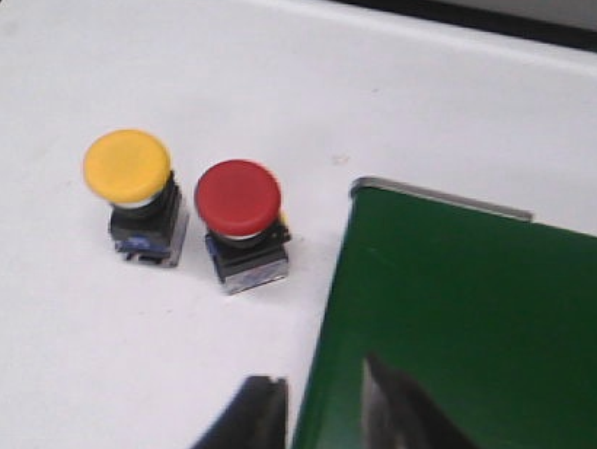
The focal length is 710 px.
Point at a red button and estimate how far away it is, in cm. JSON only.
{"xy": [239, 198], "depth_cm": 31.2}
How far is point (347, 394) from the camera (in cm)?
28.2
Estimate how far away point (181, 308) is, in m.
0.369
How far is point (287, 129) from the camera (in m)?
0.416
